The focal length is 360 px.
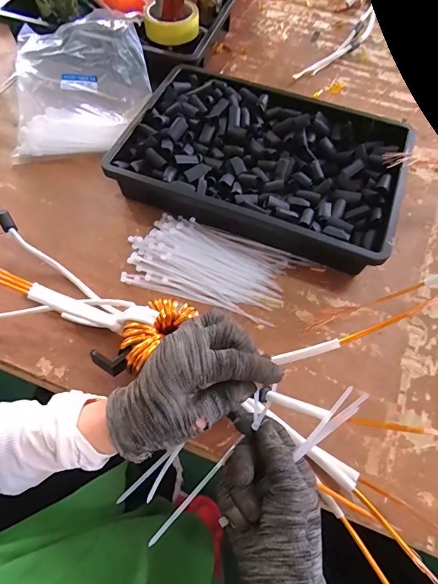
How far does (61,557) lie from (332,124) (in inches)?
25.56

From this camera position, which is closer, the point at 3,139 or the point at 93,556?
the point at 93,556

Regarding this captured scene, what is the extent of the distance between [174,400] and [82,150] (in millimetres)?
440

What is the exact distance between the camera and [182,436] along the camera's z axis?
0.869 feet

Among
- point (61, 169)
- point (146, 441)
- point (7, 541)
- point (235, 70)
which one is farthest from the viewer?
point (235, 70)

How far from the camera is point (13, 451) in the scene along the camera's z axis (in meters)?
0.28

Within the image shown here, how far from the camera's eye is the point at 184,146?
0.49m

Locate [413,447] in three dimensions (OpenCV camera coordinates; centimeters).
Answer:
(19.9, 16.0, 37.1)

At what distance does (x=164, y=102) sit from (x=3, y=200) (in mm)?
265

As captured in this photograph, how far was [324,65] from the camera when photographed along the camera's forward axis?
0.67 metres

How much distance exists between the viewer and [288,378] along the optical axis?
16.00 inches

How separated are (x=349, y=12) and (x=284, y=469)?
0.90m

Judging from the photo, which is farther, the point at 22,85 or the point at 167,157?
the point at 22,85

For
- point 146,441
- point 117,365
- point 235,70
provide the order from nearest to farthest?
point 146,441 < point 117,365 < point 235,70

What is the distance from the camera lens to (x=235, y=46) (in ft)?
2.30

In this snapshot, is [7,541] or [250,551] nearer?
[250,551]

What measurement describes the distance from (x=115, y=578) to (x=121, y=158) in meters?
0.50

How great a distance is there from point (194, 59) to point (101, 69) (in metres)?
0.14

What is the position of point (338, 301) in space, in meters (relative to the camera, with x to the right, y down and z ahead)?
(0.149, 0.011, 0.449)

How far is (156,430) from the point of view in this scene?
260mm

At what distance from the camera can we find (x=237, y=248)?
1.544 ft

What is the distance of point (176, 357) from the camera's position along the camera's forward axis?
257 mm

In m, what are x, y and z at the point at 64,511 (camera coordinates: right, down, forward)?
(-0.188, 0.268, 0.440)
